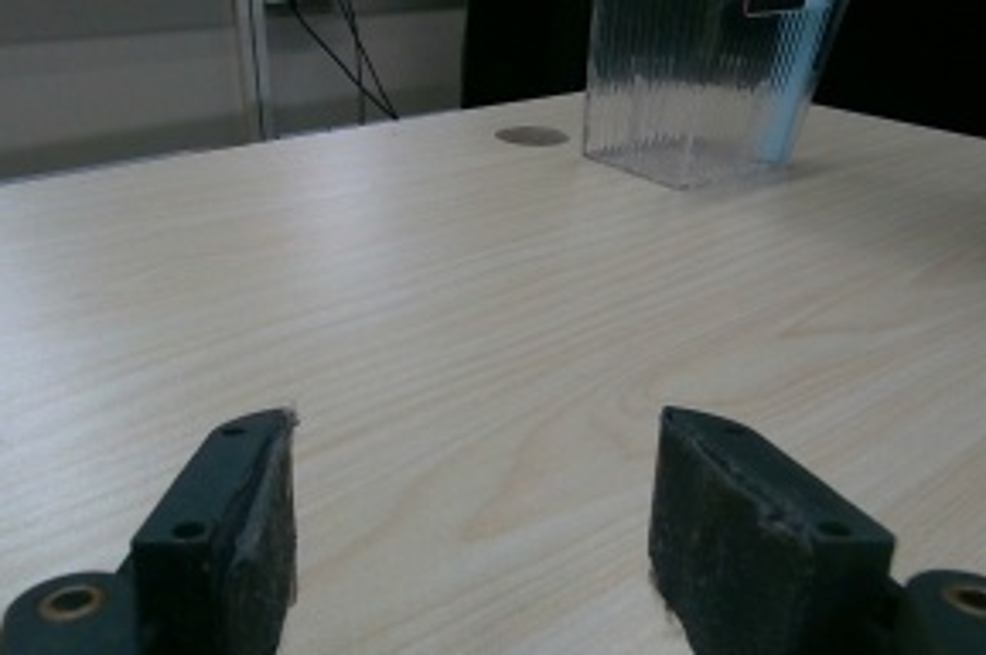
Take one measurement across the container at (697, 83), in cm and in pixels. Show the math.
True size ≈ 12.3 cm
Opposite edges: (585, 95), (813, 95)
Apparent size = 813 - 585 = 228 px
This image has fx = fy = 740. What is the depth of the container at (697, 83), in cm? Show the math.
Distance from the camera = focal length × true size / apparent size = 740 × 12.3 / 228 = 39.9 cm
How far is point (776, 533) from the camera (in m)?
0.073
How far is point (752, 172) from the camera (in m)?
0.418
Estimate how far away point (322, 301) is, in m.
0.287
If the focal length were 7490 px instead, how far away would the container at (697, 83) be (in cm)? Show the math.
Distance from the camera = focal length × true size / apparent size = 7490 × 12.3 / 228 = 404.1 cm
